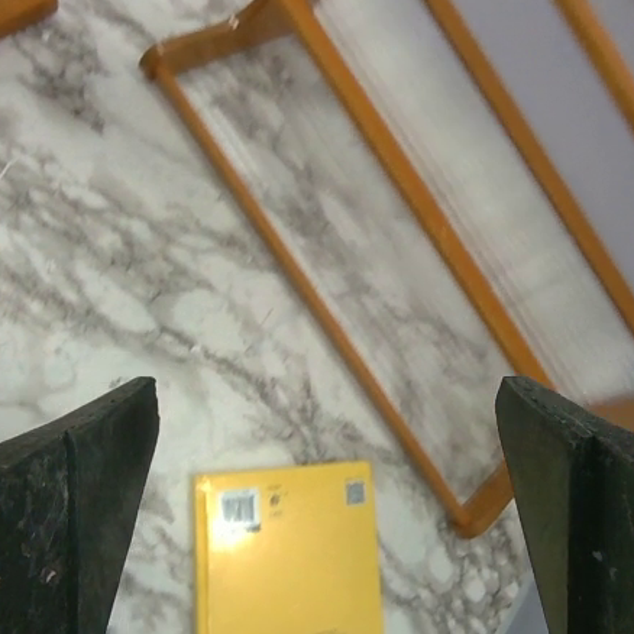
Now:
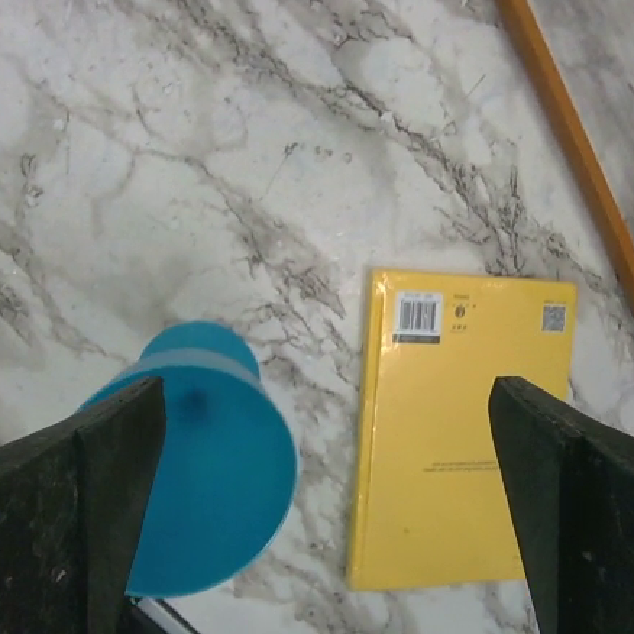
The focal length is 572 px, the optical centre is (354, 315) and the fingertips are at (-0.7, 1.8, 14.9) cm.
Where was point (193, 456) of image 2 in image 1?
out of view
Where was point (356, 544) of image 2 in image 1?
out of view
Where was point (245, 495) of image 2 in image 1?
out of view
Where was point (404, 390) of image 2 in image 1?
[234, 579]
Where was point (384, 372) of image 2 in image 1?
[213, 566]
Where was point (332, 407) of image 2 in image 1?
[168, 610]
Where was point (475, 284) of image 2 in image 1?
[285, 474]
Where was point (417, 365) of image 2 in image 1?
[243, 554]
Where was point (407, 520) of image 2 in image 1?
out of view
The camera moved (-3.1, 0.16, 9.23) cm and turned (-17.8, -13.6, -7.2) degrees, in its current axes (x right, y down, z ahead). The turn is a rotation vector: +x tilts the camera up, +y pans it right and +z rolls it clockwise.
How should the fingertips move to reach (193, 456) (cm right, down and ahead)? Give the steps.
In image 1: out of view, so can't triangulate
Depth by eye ~ 22.2 cm
Right of the camera = (x - centre x) * depth / focal length = (193 - 354) * 22.2 / 572 = -6.2 cm
Down from the camera = (y - centre y) * depth / focal length = (456 - 315) * 22.2 / 572 = 5.5 cm
From the fingertips = (right, down, depth) - fingertips = (-6.2, 5.5, 22.2) - (-0.7, 1.8, 14.9) = (-5.5, 3.7, 7.3) cm
If I closed now, would that point be between the fingertips? no
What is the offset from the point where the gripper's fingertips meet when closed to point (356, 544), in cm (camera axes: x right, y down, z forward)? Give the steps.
In image 1: out of view, so can't triangulate
Depth by eye ~ 37.9 cm
Right of the camera = (x - centre x) * depth / focal length = (356 - 354) * 37.9 / 572 = 0.1 cm
Down from the camera = (y - centre y) * depth / focal length = (544 - 315) * 37.9 / 572 = 15.2 cm
From the fingertips = (right, down, depth) - fingertips = (0.1, 15.2, 37.9) - (-0.7, 1.8, 14.9) = (0.8, 13.4, 23.0) cm
If I closed now, would that point be between the fingertips? no
